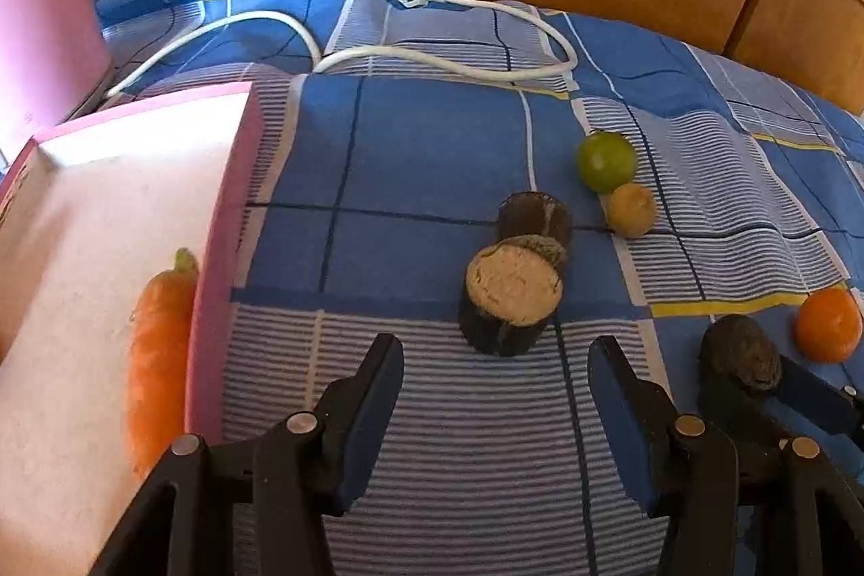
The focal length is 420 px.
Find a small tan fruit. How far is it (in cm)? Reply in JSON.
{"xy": [630, 206], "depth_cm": 18.5}
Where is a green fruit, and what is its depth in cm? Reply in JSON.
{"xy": [604, 157], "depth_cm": 19.6}
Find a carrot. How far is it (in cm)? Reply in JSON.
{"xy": [158, 340], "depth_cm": 9.0}
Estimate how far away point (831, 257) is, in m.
0.209
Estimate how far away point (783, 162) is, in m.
0.275
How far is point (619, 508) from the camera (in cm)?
11.2
